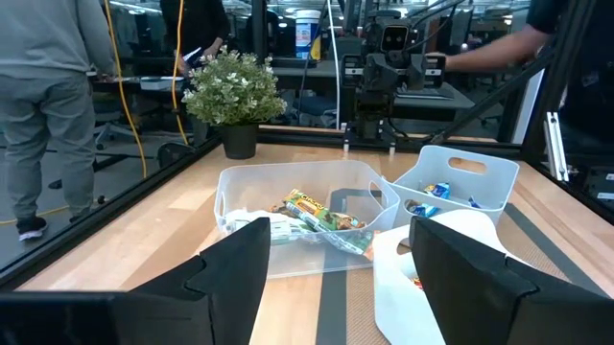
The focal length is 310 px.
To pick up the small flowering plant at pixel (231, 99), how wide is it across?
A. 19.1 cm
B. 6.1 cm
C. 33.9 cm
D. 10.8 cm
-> A.
